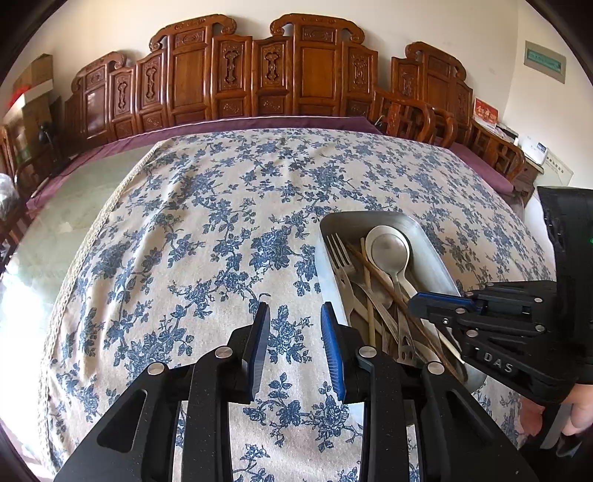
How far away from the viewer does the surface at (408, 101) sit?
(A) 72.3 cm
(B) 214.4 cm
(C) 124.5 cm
(A)
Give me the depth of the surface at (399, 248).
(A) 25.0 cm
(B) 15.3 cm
(A)
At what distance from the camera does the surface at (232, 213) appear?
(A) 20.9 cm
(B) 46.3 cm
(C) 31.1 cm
(C)
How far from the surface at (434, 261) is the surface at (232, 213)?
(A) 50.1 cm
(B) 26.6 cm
(B)
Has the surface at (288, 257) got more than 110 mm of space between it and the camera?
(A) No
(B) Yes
(B)
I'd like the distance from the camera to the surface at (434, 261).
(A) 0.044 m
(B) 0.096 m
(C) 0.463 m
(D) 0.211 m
(D)
